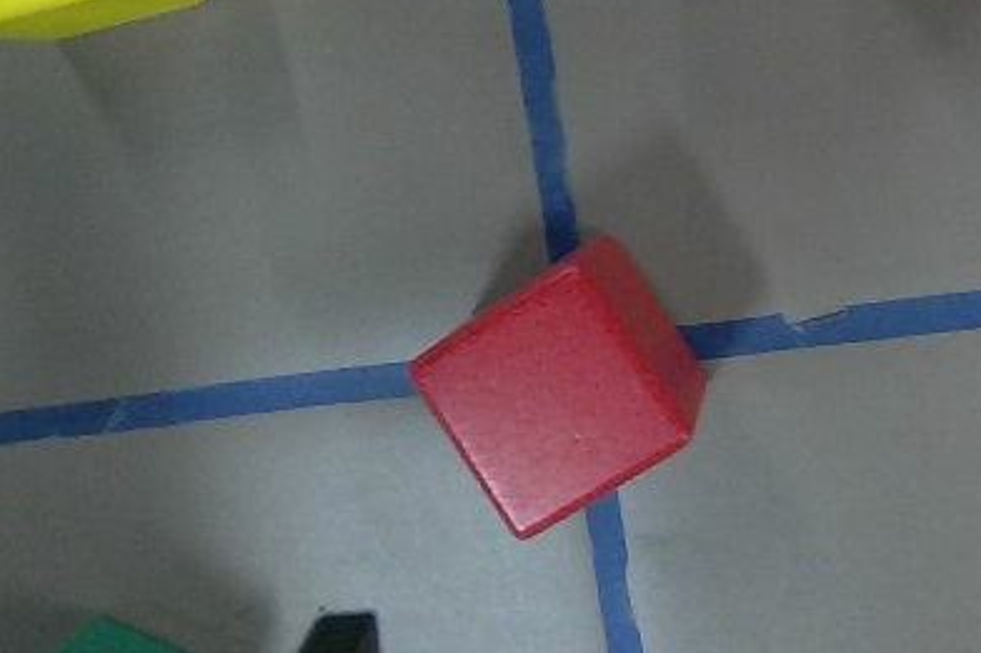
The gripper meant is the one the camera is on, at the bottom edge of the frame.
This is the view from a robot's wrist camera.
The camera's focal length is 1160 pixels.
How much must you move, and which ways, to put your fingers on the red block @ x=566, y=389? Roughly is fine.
left 29mm / up 7mm / forward 103mm

